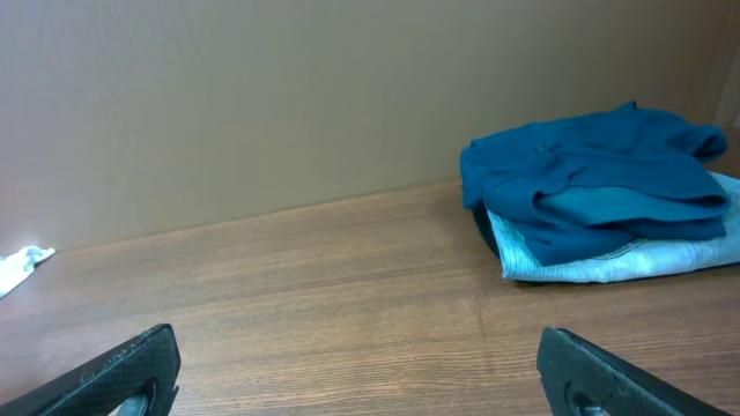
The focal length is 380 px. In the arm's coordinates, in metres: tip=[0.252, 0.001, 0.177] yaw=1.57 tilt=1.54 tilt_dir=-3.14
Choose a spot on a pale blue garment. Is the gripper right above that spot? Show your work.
Pale blue garment: at (631, 260)
Where the gripper would land: below the picture
Gap right in the picture: about 0.209 m
Gap up in the picture: about 0.210 m
Picture right, in the arm's axes = (cos(yaw), sin(yaw)) = (cos(1.57), sin(1.57)) = (0.001, 1.000)
Picture up, in the arm's axes = (-sin(yaw), cos(yaw)) = (-1.000, 0.001)
Move = gap right * picture right + gap up * picture up = 0.209 * (0.001, 1.000) + 0.210 * (-1.000, 0.001) = (-0.210, 0.209) m
Target = tip + move = (0.252, 0.001) + (-0.210, 0.209) = (0.042, 0.210) m
Distance to move = sqrt((-0.210)^2 + 0.209^2) = 0.296 m
Lined up (within 0.02 m)? 0.296 >= 0.02, so no
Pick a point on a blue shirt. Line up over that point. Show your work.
Blue shirt: at (590, 162)
Where the gripper would land: below the picture
Gap right in the picture: about 0.212 m
Gap up in the picture: about 0.294 m
Picture right, in the arm's axes = (cos(yaw), sin(yaw)) = (cos(1.57), sin(1.57)) = (0.001, 1.000)
Picture up, in the arm's axes = (-sin(yaw), cos(yaw)) = (-1.000, 0.001)
Move = gap right * picture right + gap up * picture up = 0.212 * (0.001, 1.000) + 0.294 * (-1.000, 0.001) = (-0.294, 0.212) m
Target = tip + move = (0.252, 0.001) + (-0.294, 0.212) = (-0.042, 0.213) m
Distance to move = sqrt((-0.294)^2 + 0.212^2) = 0.362 m
Already lined up (within 0.02 m)? 0.362 >= 0.02, so no
